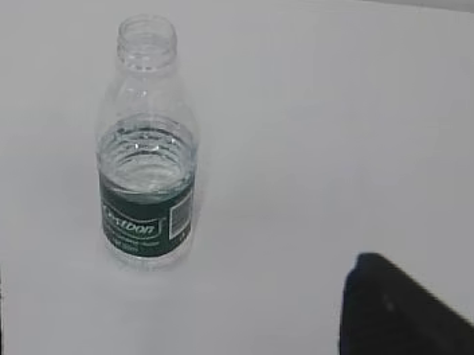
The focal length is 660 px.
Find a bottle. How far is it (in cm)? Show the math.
Location: (147, 133)
Edges: (97, 141), (196, 141)
Apparent span = 196 − 97 = 99 px
Physical span ≈ 5.5 cm
Depth = focal length × physical span / apparent span = 660 × 5.5 / 99 = 36.7 cm
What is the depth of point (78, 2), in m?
0.63
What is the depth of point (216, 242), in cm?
44.3
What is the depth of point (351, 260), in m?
0.43
